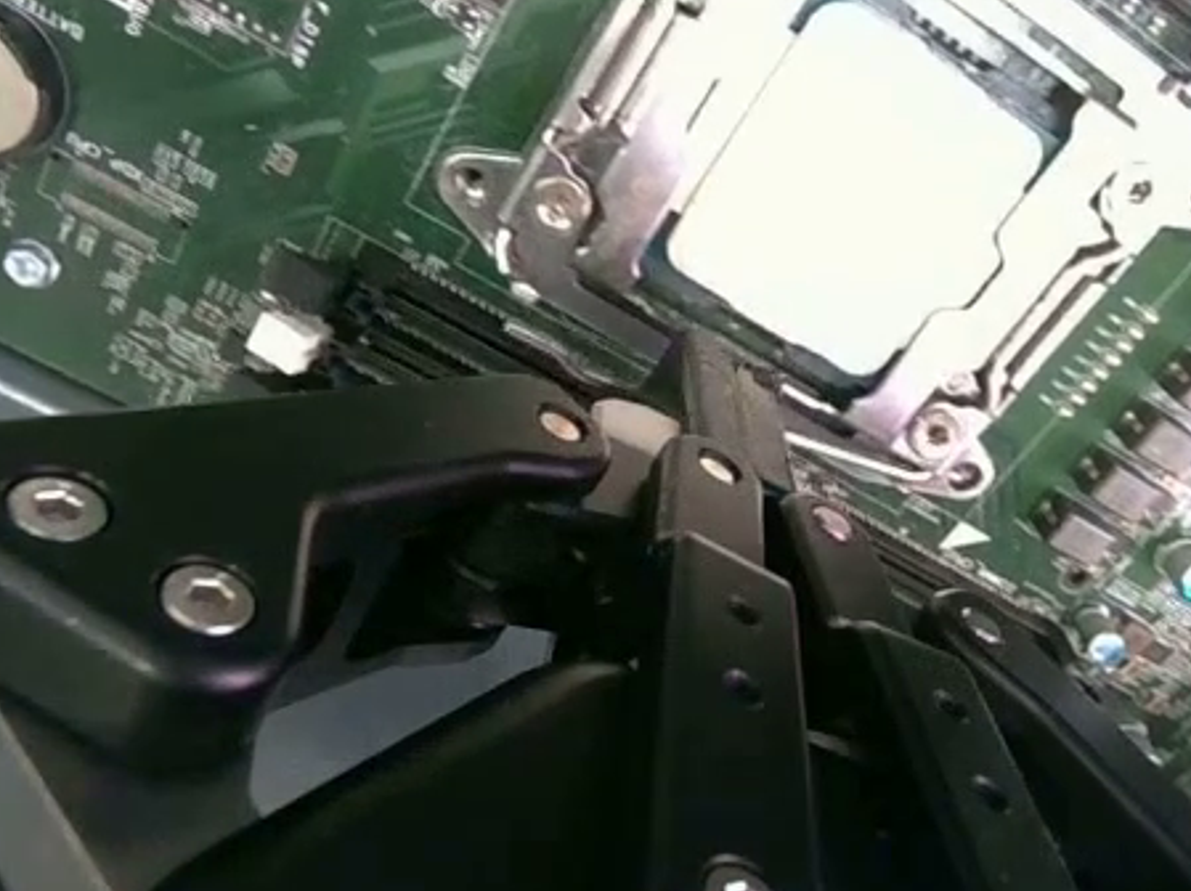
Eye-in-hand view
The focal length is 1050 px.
Hey, how wide's the cpu? In centimetres, please. Answer: 4.4 cm
I'd like the distance from the camera to the metal-framed socket. In centimetres, please. Answer: 15.2 cm
Depth reading at the green motherboard? In centimetres, please. Answer: 15.1 cm
